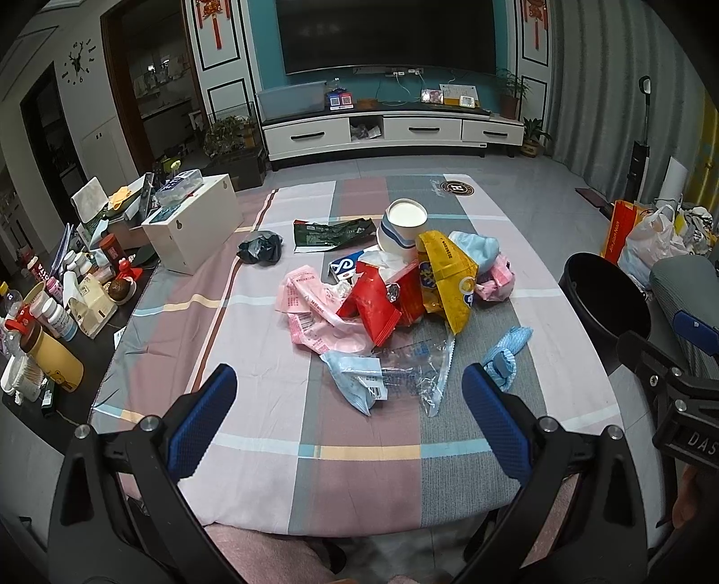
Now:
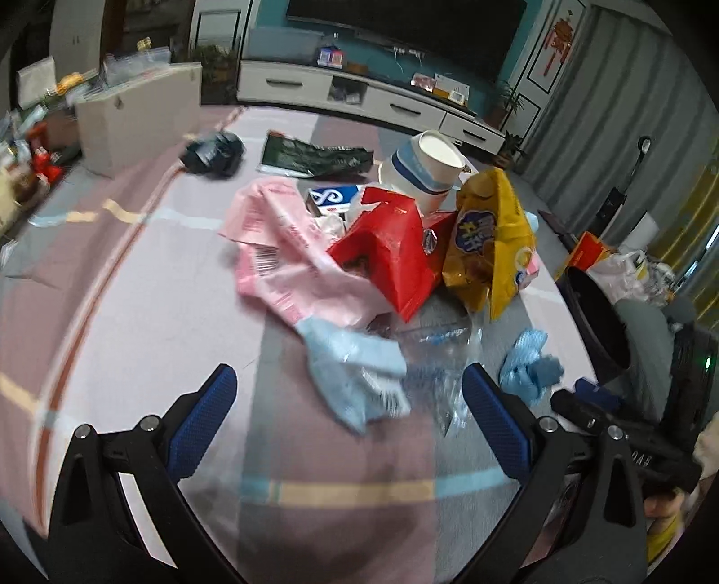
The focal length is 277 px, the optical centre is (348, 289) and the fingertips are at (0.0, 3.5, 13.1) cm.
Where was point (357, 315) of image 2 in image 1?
[363, 344]
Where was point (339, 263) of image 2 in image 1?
[344, 317]
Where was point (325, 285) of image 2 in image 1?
[339, 331]
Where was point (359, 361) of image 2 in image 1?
[352, 371]
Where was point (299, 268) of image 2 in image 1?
[322, 324]
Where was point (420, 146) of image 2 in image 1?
[390, 220]
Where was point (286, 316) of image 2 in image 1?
[320, 352]
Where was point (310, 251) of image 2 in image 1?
[324, 314]
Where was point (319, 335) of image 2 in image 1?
[332, 360]
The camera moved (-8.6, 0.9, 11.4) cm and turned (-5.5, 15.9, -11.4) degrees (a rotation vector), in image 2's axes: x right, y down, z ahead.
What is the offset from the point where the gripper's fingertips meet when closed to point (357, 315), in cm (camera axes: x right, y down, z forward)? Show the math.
Same point in image 1: (363, 344)
Lens distortion: small
With the camera's turn undone = (363, 344) rotated by (5.5, -15.9, 11.4) degrees = (277, 312)
Parallax in x = 277 − 357 = -80 px
Pixels from centre = 277 − 348 = -71 px
Depth = (focal length × move right − pixels from centre × move ahead) ÷ parallax = (277 × (-8.6) − (-71) × 11.4) ÷ (-80) = (-2382.2 − (-809.4)) ÷ (-80) = -1572.8 ÷ (-80) = 19.7 cm
Right of the camera = (x − centre x) × depth ÷ focal length = (357 − 348) × 19.7 ÷ 277 = 0.6 cm
Down from the camera = (y − centre y) × depth ÷ focal length = (315 − 289) × 19.7 ÷ 277 = 1.8 cm
From the fingertips = (right, down, depth) − fingertips = (0.6, 1.8, 19.7) − (0.0, 3.5, 13.1) = (0.6, -1.7, 6.6) cm
Is that point where the fingertips would close? no
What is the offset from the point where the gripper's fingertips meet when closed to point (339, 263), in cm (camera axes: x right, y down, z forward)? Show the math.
Same point in image 1: (344, 317)
Lens distortion: small
With the camera's turn undone = (344, 317) rotated by (5.5, -15.9, 11.4) degrees = (262, 282)
Parallax in x = 262 − 339 = -77 px
Pixels from centre = 262 − 348 = -86 px
Depth = (focal length × move right − pixels from centre × move ahead) ÷ parallax = (277 × (-8.6) − (-86) × 11.4) ÷ (-77) = (-2382.2 − (-980.4)) ÷ (-77) = -1401.8 ÷ (-77) = 18.2 cm
Right of the camera = (x − centre x) × depth ÷ focal length = (339 − 348) × 18.2 ÷ 277 = -0.6 cm
Down from the camera = (y − centre y) × depth ÷ focal length = (263 − 289) × 18.2 ÷ 277 = -1.7 cm
From the fingertips = (right, down, depth) − fingertips = (-0.6, -1.7, 18.2) − (0.0, 3.5, 13.1) = (-0.6, -5.2, 5.1) cm
Is that point where the fingertips would close? no
